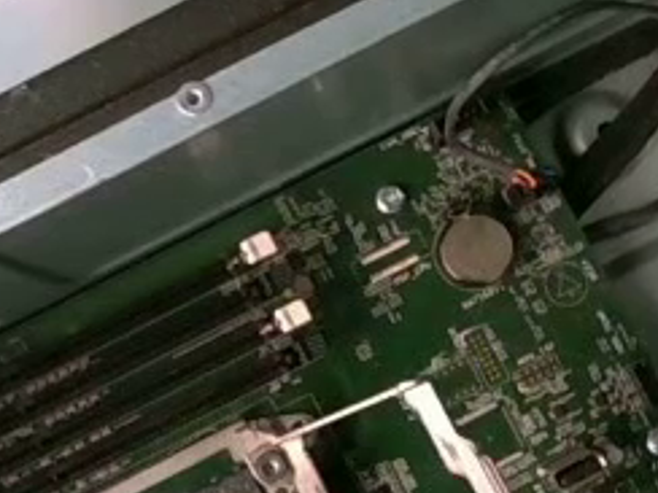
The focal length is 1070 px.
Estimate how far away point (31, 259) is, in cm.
23.7
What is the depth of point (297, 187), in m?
0.306
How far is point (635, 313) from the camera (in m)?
0.313
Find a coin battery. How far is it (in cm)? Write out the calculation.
Location: (475, 243)
Edges: (438, 249), (513, 249)
Apparent span = 513 - 438 = 75 px
True span: about 2.1 cm
Depth = focal length * true span / apparent span = 1070 * 2.1 / 75 = 30.0 cm
